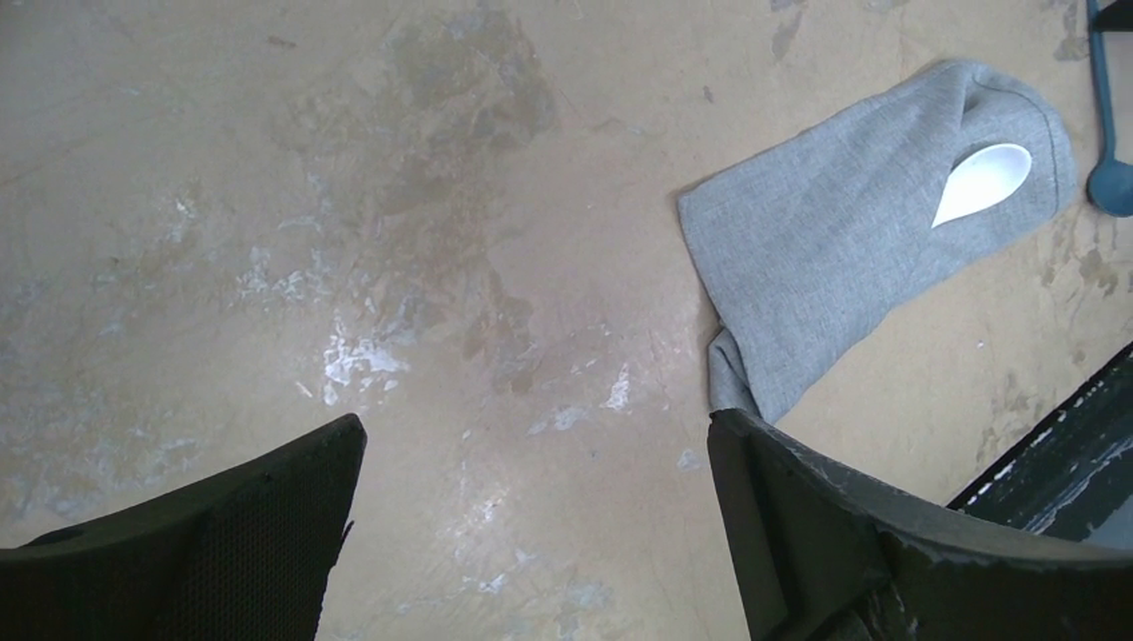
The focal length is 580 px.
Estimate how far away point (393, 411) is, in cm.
32.6
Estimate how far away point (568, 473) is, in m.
0.360
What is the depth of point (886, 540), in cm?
7.5
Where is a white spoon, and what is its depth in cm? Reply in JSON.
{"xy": [989, 174], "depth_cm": 36.9}
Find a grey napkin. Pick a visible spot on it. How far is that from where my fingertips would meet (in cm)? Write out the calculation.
Where the fingertips would meet: pixel (544, 423), depth: about 14.8 cm
Grey napkin: pixel (815, 243), depth: about 36.1 cm
Ahead = object depth - fingertip depth = 36.1 - 14.8 = 21.3 cm
Right of the fingertips: about 15.9 cm
Down from the fingertips: about -7.7 cm
Straight-line distance = sqrt(ahead^2 + right^2 + down^2) = sqrt(21.3^2 + 15.9^2 + (-7.7)^2) = 27.7 cm
